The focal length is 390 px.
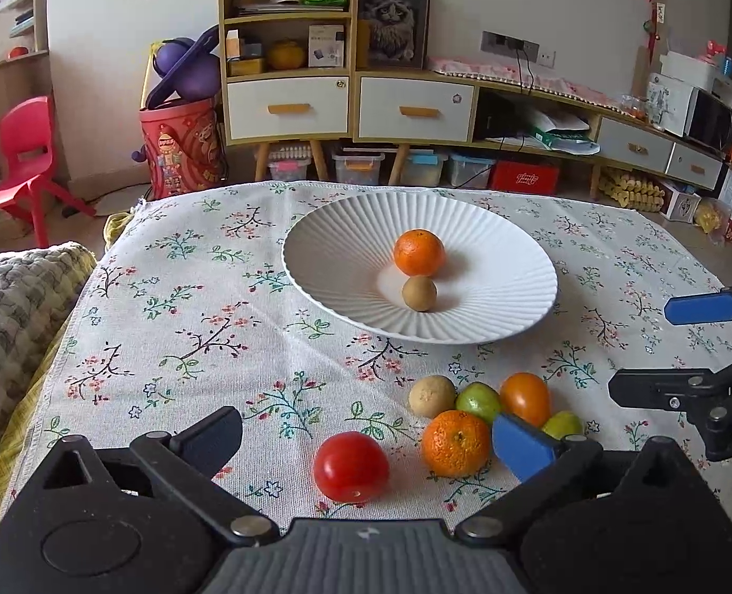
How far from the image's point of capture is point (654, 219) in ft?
4.608

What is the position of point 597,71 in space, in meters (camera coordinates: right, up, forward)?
(1.008, 1.018, 1.295)

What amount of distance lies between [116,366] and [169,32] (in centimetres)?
136.5

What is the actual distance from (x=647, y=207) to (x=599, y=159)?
0.426m

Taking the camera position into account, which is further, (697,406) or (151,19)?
(151,19)

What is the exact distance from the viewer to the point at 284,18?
89.7cm

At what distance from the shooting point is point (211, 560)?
4.7cm

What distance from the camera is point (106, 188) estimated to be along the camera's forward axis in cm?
128.9

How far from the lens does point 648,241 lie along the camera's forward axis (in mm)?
466

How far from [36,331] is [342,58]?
116.5cm

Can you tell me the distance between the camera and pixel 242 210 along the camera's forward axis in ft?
1.308

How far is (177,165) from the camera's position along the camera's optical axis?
1.084 metres

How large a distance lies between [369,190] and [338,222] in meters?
0.149

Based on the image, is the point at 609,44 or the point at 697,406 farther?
the point at 609,44

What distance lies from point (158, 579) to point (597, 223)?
59.4cm

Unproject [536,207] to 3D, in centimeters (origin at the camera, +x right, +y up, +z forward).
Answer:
(23.5, 12.7, 49.8)

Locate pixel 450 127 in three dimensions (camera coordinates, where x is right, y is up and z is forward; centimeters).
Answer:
(27.0, 55.0, 116.2)

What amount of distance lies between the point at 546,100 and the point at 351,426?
4.898 feet

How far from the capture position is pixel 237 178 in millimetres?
1308

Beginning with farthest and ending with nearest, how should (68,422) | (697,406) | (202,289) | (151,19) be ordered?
(151,19)
(202,289)
(68,422)
(697,406)

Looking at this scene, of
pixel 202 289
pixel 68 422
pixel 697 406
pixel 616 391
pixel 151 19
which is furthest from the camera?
pixel 151 19

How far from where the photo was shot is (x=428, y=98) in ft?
3.583

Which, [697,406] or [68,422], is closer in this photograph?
[697,406]
